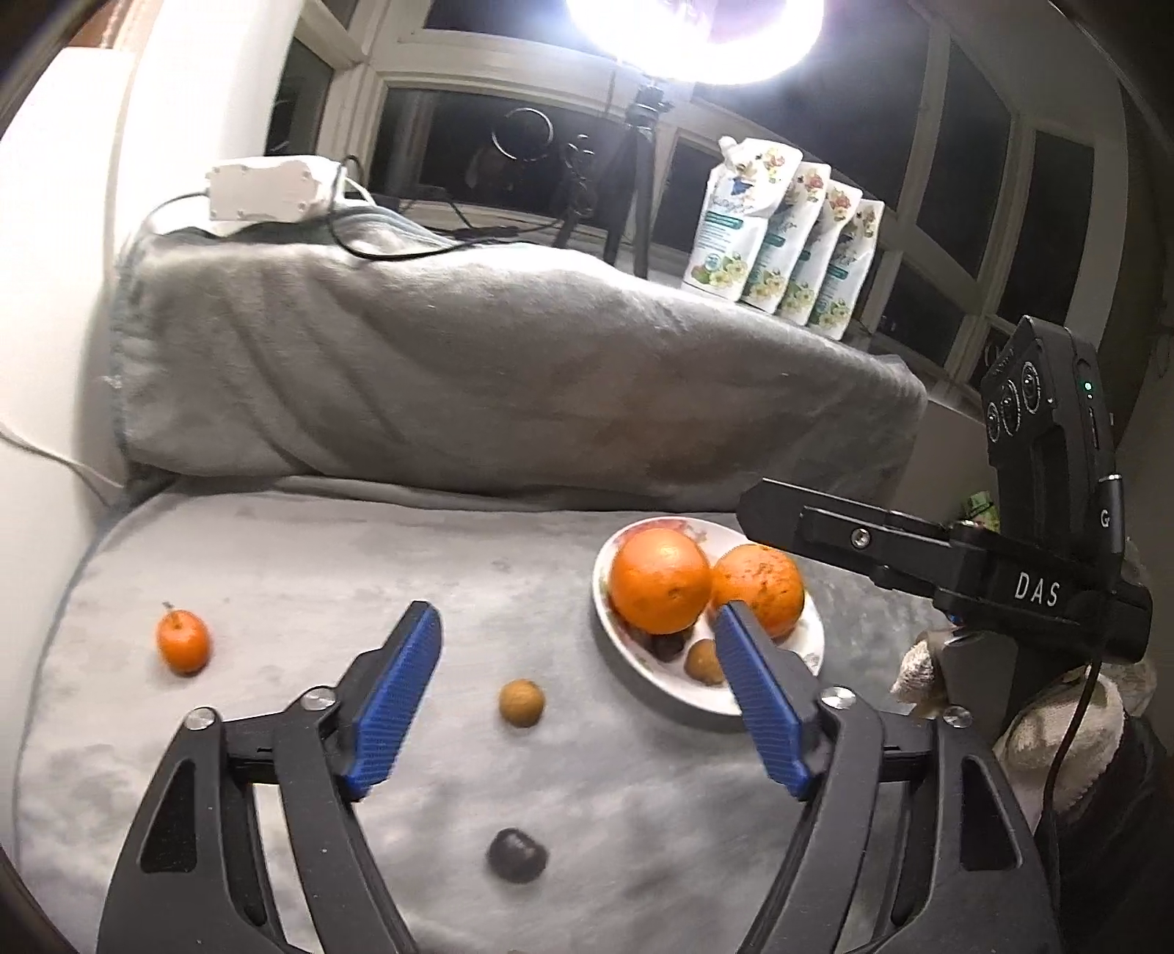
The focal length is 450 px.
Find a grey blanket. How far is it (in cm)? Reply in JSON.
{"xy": [523, 372], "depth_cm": 30.4}
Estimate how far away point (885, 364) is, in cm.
43.1
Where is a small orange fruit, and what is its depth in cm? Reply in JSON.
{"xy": [658, 584], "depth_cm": 24.4}
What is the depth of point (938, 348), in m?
1.400
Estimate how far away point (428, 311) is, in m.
0.264
